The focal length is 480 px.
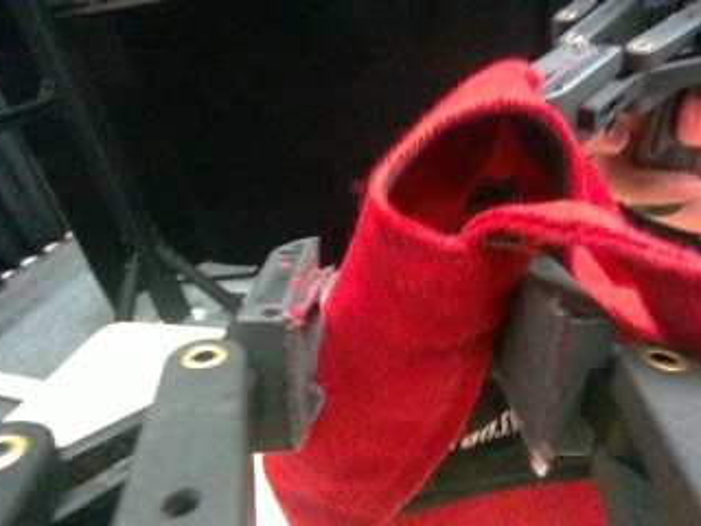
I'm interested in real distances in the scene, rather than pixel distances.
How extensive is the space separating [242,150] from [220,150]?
0.072m

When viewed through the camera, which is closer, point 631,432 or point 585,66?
point 631,432

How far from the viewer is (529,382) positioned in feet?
0.282

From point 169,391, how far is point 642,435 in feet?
0.208

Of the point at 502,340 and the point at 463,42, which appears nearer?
the point at 502,340

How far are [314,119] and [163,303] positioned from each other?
831mm

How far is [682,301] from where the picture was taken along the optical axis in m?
0.072

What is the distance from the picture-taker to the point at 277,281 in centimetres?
8.7

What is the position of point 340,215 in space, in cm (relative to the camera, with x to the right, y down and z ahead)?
(-2.8, -13.7, 138.9)

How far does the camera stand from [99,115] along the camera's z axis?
1308mm

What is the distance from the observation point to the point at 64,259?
233.0 centimetres

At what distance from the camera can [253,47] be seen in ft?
3.869

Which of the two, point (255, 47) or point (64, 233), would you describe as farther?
point (64, 233)

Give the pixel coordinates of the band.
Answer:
(511,224)

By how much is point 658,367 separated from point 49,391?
62.7 centimetres

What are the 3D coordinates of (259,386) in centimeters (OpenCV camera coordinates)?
(-1.4, 1.9, 7.5)

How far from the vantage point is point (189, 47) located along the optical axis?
4.005 feet

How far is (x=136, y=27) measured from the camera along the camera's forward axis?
1221 mm
